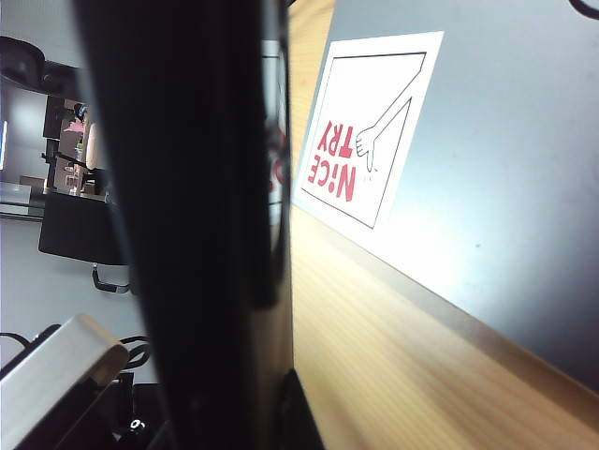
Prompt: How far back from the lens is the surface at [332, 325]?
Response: around 0.248 m

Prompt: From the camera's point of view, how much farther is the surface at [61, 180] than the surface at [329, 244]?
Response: around 4.335 m

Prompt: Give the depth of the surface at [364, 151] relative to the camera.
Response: around 0.203 m

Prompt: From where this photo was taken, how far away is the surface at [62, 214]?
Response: around 2.927 m

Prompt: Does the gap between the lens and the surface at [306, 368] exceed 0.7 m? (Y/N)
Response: N

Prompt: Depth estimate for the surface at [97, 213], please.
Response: around 3.006 m

